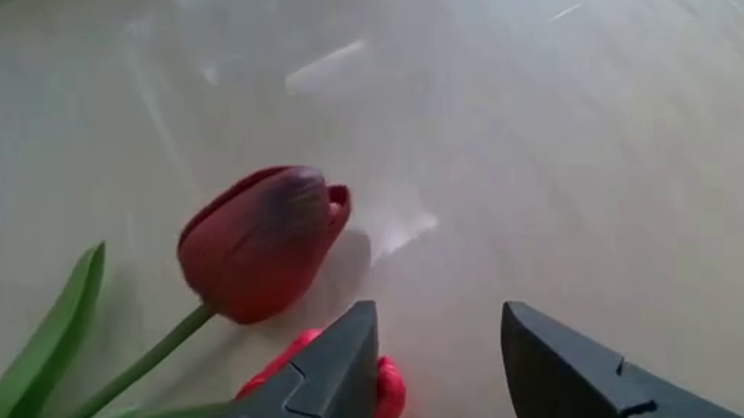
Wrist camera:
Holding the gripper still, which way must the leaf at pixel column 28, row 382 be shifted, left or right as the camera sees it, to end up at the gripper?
right

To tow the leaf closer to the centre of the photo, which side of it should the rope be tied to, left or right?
right

